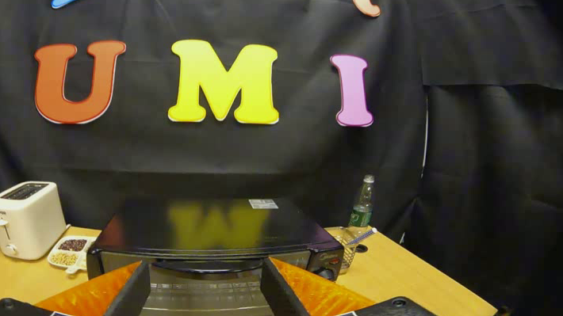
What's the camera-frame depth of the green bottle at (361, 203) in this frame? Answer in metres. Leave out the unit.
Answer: 0.630
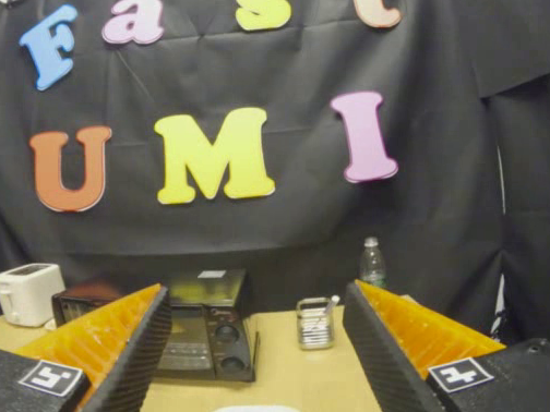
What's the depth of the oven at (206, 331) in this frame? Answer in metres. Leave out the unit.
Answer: 0.512
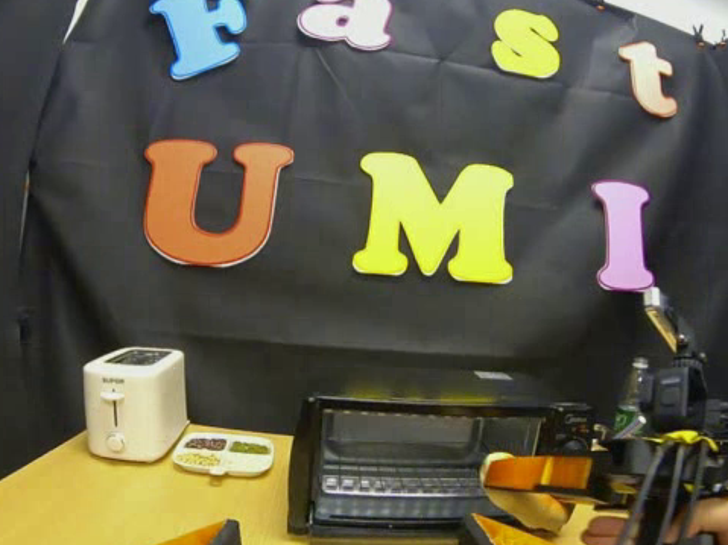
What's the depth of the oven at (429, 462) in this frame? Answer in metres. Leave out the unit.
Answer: 0.593
